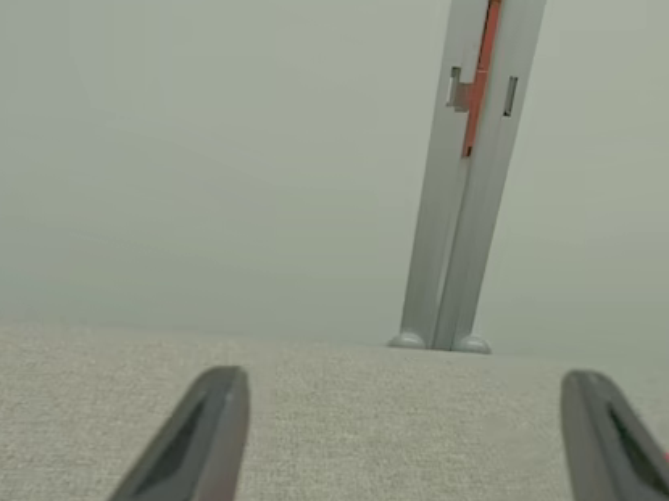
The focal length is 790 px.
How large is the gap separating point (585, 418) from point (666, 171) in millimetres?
739

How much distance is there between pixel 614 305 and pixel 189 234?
43.6cm

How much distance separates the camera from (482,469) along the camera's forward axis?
1.143ft

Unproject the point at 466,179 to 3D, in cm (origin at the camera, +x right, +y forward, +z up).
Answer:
(12.6, 75.3, 6.6)

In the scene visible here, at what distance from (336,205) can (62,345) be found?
1.194 ft

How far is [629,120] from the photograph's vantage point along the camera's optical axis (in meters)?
0.744

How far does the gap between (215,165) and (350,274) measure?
0.538 ft

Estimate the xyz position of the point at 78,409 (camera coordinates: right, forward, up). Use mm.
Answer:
(-119, 368, -75)

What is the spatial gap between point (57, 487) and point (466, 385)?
223 millimetres

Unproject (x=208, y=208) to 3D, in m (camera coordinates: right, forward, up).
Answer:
(-0.114, 0.744, 0.037)

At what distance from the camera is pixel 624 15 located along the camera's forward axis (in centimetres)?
71.3

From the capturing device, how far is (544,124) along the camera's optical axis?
2.429 ft

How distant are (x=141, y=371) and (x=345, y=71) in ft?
1.277

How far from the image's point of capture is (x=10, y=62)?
2.270ft

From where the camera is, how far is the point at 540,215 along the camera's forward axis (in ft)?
2.523

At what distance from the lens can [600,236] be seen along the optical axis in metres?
0.780

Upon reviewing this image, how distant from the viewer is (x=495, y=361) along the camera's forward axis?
18.66 inches

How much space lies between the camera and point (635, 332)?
2.690 feet
